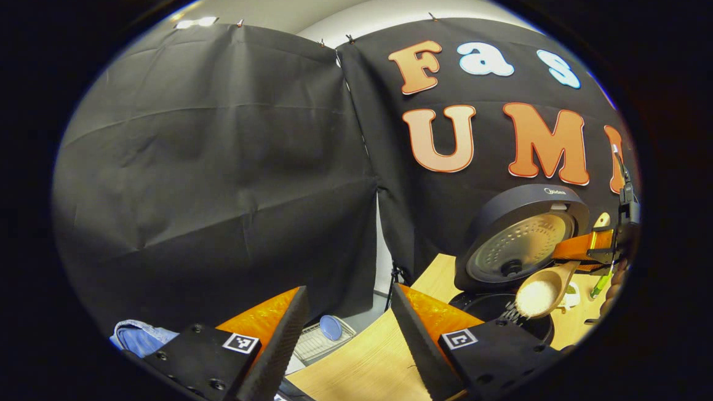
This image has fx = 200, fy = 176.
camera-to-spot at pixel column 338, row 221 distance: 836 mm.
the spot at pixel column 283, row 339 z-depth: 72 mm.
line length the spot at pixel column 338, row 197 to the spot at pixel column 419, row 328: 747 mm.
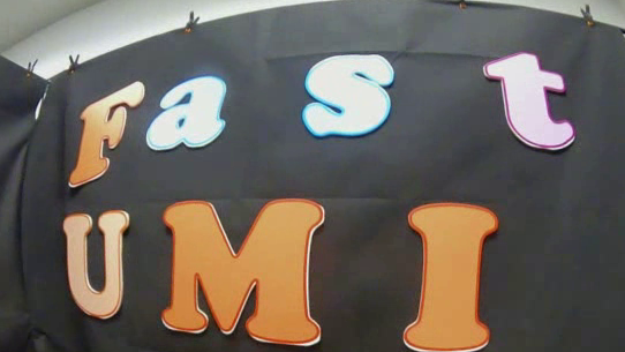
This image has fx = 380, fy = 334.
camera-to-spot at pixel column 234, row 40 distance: 862 mm.
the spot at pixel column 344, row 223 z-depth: 657 mm.
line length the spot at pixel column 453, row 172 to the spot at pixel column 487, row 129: 129 mm.
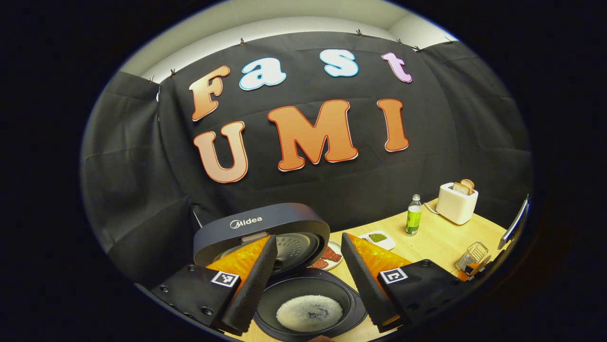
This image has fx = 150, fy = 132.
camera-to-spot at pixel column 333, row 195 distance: 668 mm.
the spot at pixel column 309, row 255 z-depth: 282 mm.
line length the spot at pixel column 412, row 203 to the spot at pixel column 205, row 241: 677 mm.
